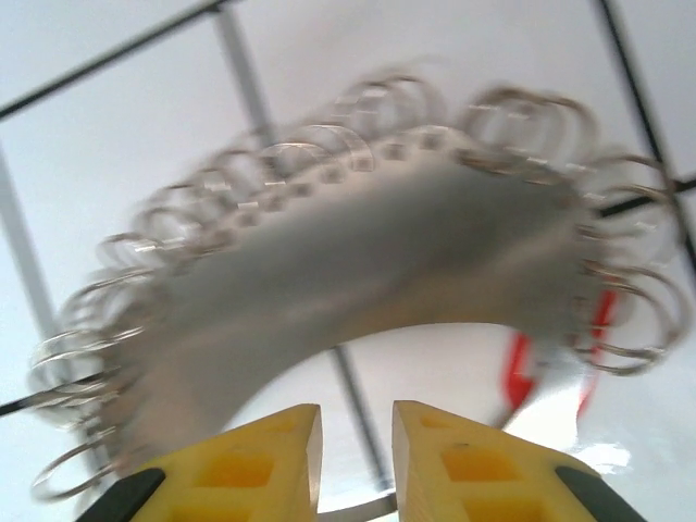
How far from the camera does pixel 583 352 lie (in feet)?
0.388

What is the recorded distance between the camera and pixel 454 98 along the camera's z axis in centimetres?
12.1

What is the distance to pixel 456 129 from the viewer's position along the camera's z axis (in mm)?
121

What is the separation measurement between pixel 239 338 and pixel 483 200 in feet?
0.281

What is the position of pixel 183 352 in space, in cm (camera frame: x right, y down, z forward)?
(-5.5, 2.9, 14.2)

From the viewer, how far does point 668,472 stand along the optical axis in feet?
0.380

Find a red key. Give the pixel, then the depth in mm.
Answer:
(521, 371), 122 mm

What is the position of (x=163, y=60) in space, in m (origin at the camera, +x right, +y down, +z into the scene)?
(-0.059, -0.066, 0.137)

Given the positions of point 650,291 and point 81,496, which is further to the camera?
point 81,496

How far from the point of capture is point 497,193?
0.120 m

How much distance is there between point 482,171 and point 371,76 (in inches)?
1.67

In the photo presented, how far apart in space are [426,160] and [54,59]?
0.131 meters

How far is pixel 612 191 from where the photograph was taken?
0.114 m

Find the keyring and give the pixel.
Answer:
(359,261)

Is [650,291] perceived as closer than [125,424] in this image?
Yes

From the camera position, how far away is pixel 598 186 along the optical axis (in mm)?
115

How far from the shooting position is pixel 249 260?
0.136m

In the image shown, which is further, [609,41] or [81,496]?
[81,496]

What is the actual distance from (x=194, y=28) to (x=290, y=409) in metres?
0.120
